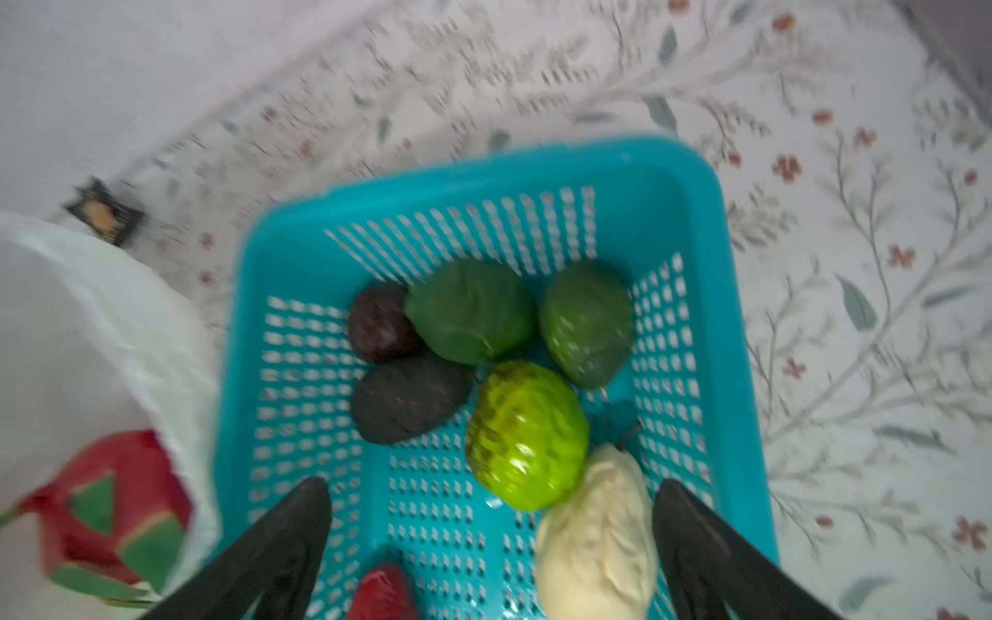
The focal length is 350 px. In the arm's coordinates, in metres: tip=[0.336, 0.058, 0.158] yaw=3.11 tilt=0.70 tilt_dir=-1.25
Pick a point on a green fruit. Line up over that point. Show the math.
Green fruit: pixel (528, 427)
Where the gripper would land: (540, 445)
Offset right in the image: about -0.006 m
Offset up in the image: about 0.008 m
Image right, in the arm's axes = (cos(yaw), sin(yaw)) = (cos(3.11), sin(3.11)) = (-1.000, 0.032)
Image up, in the arm's axes = (-sin(yaw), cos(yaw)) = (-0.032, -1.000)
Move = offset right * image right + offset up * image up = -0.006 * (-1.000, 0.032) + 0.008 * (-0.032, -1.000) = (0.006, -0.008) m
Target = tip + move = (0.336, 0.058) + (0.006, -0.008) = (0.342, 0.050) m
Distance to move = sqrt(0.006^2 + (-0.008)^2) = 0.010 m
Already lined up (within 0.02 m)? 0.010 < 0.02, so yes
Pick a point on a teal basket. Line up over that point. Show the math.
Teal basket: pixel (621, 201)
Where the gripper would land: (540, 445)
Offset right in the image: about 0.045 m
Offset up in the image: about 0.115 m
Image right, in the arm's axes = (cos(yaw), sin(yaw)) = (cos(3.11), sin(3.11)) = (-1.000, 0.032)
Image up, in the arm's axes = (-sin(yaw), cos(yaw)) = (-0.032, -1.000)
Move = offset right * image right + offset up * image up = 0.045 * (-1.000, 0.032) + 0.115 * (-0.032, -1.000) = (-0.049, -0.114) m
Target = tip + move = (0.336, 0.058) + (-0.049, -0.114) = (0.287, -0.056) m
Distance to move = sqrt((-0.049)^2 + (-0.114)^2) = 0.124 m
Already lined up (within 0.02 m)? 0.124 >= 0.02, so no
